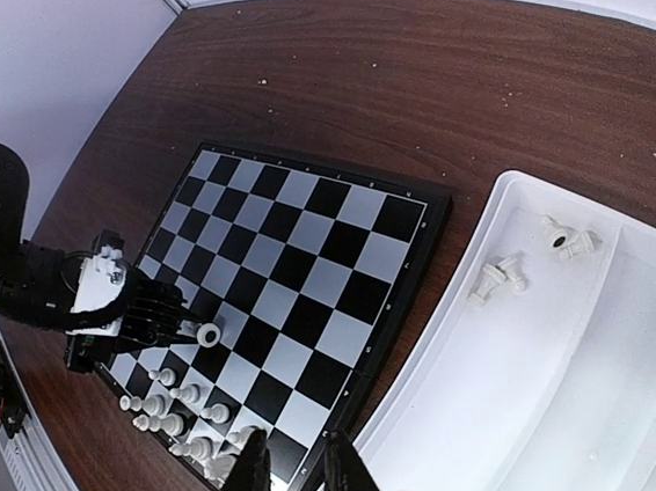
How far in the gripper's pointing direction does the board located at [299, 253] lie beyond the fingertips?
Approx. 21.4 centimeters
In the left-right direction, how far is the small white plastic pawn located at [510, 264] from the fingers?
14.0 centimeters right
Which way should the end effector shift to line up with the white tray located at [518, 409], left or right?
Right
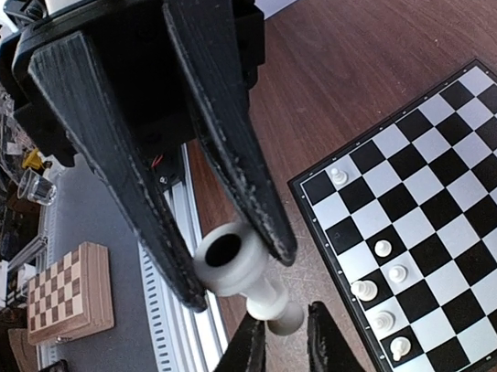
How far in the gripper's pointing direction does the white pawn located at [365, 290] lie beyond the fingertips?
Approx. 12.4 centimeters
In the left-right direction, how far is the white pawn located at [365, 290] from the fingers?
7.5 centimeters right
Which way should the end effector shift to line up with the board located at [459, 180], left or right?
Right
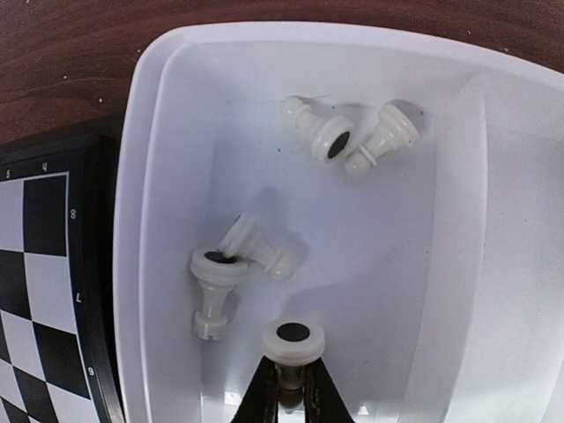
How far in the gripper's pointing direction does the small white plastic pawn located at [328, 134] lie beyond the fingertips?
Approx. 2.4 centimeters
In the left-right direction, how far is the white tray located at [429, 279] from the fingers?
4.6 centimeters right
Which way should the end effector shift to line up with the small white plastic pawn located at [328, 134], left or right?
Right
